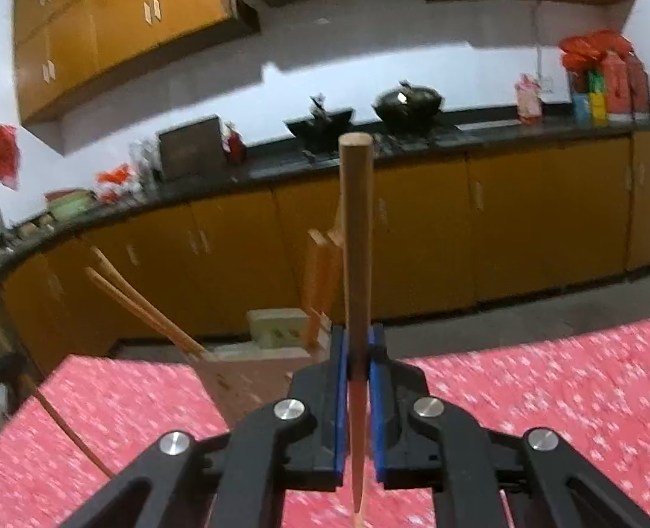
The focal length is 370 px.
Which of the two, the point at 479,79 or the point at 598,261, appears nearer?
the point at 598,261

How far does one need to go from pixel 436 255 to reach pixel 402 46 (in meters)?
1.09

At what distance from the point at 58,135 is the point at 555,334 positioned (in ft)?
10.48

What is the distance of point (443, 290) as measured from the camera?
4.982 ft

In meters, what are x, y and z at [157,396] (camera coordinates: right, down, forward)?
(-0.251, 0.197, 0.486)

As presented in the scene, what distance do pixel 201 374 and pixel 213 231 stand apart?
1.28 m

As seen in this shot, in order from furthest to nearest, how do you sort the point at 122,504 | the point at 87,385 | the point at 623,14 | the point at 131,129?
the point at 131,129, the point at 623,14, the point at 87,385, the point at 122,504

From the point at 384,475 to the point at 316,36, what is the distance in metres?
2.01

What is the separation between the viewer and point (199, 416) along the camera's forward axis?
1.450ft

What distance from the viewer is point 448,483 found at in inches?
2.27

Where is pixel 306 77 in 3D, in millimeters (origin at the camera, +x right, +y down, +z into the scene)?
(-111, -965, 1756)

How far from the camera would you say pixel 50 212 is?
6.270ft

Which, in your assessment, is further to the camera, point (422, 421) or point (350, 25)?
point (350, 25)

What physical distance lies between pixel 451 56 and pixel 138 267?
1899mm

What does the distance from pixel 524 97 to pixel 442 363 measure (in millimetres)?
1688

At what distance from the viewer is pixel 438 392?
404 millimetres

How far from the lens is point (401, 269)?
149.9 centimetres

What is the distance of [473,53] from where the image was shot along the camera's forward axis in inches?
62.32

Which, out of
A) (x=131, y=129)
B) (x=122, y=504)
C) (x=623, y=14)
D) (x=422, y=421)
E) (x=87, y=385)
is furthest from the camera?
(x=131, y=129)

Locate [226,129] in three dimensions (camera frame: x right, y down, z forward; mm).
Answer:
(-555, -734, 1905)

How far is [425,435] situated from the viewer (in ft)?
0.24

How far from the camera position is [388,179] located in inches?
53.41

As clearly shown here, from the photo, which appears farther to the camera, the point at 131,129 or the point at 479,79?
the point at 131,129
